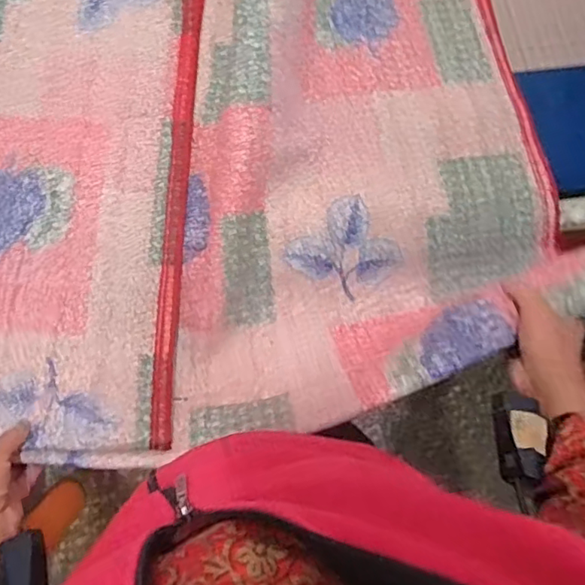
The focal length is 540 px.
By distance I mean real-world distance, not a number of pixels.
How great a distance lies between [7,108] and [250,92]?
34.1 cm

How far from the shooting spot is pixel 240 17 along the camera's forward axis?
65.0cm

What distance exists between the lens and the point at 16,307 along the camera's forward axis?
635 mm

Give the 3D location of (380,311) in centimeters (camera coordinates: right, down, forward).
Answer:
(10.7, 1.5, 76.5)

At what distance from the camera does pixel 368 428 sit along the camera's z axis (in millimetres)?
1458

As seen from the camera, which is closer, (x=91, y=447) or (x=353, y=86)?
(x=91, y=447)

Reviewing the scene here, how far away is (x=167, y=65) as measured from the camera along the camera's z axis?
0.699m

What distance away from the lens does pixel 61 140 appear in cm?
66.4

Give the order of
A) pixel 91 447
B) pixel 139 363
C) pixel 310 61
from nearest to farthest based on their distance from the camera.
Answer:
pixel 91 447 → pixel 139 363 → pixel 310 61

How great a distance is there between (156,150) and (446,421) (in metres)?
1.065

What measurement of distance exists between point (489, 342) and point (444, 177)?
23.8 centimetres

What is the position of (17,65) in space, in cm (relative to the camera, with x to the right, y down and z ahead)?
(-39.0, -32.1, 66.7)

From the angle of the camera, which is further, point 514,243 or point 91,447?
point 514,243

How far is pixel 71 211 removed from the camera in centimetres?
65.1

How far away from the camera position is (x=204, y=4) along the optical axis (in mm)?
731

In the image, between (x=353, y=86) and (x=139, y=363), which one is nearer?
(x=139, y=363)

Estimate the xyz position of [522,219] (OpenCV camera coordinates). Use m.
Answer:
(0.290, -0.108, 0.773)

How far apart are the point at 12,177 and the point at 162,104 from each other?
225mm

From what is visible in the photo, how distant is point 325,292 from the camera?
74.5 centimetres

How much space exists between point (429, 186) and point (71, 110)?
497mm

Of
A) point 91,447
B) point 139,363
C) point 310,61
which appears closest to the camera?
point 91,447

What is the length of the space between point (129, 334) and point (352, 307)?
29.3 cm

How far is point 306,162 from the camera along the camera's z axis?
2.370 ft
